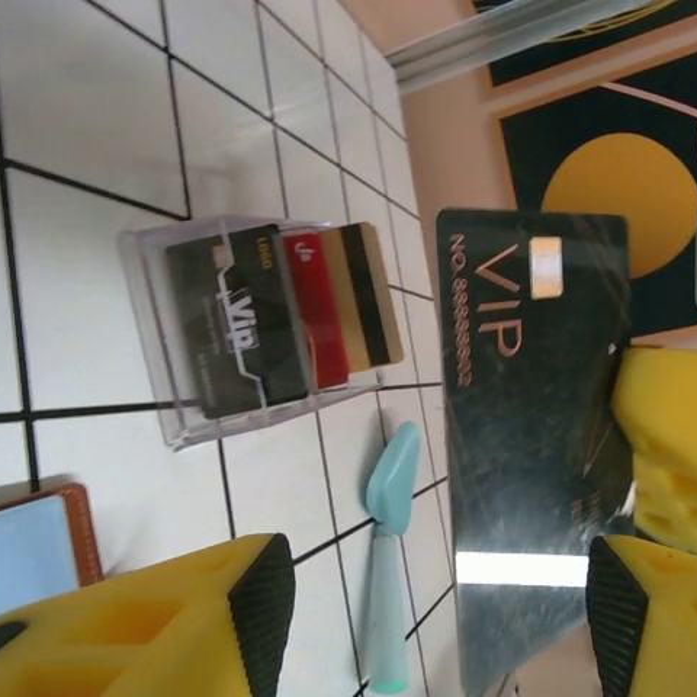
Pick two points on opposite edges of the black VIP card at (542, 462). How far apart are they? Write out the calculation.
Physical span ~ 8.4 cm
Edge pixels: (531, 213), (550, 644)
Span in the image = sqrt((550 - 531)**2 + (644 - 213)**2) = 431 px
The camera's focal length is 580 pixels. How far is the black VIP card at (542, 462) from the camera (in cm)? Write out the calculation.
Distance from the camera = focal length * physical span / span in the image = 580 * 8.4 / 431 = 11.3 cm
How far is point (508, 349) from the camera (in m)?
0.104
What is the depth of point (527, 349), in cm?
10.7
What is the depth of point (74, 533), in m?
0.211
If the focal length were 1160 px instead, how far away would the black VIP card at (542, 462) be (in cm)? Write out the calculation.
Distance from the camera = focal length * physical span / span in the image = 1160 * 8.4 / 431 = 22.6 cm
